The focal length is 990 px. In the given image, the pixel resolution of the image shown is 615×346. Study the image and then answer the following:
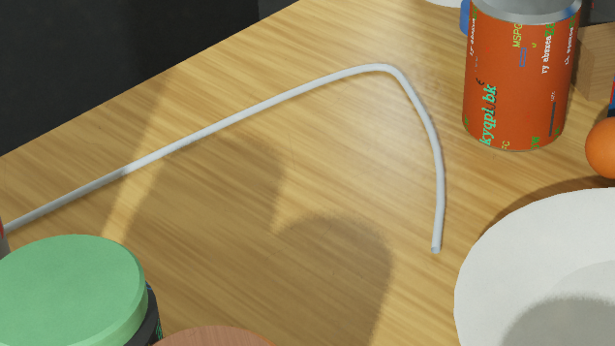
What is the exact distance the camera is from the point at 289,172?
69.3 centimetres

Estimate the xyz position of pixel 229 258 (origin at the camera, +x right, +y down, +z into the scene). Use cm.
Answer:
(-4.9, 5.3, 62.6)

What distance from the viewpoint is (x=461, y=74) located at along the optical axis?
784mm

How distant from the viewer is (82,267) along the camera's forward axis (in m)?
0.439

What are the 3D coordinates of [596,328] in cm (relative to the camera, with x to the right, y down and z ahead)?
(16.4, 8.8, 56.2)

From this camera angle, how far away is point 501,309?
566 millimetres

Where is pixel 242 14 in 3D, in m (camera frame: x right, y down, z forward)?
(-0.083, -0.204, 1.279)

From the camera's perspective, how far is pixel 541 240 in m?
0.608

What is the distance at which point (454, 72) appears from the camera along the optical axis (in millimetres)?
787

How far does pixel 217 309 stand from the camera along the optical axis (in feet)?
1.940

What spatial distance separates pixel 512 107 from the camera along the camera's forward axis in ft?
2.210

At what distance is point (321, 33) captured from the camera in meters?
0.842
